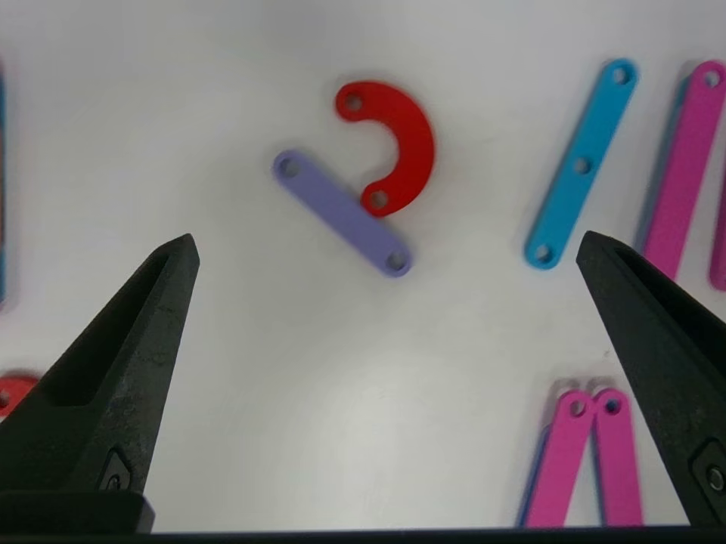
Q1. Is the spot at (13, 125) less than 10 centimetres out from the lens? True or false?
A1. false

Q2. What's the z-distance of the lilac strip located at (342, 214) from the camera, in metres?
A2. 0.247 metres.

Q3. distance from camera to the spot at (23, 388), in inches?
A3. Looks like 9.5 inches.

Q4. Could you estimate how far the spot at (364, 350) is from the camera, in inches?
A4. Around 10.2 inches.

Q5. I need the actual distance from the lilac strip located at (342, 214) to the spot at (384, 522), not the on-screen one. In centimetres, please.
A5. They're about 16.9 centimetres apart.

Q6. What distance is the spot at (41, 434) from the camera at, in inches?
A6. About 2.7 inches.

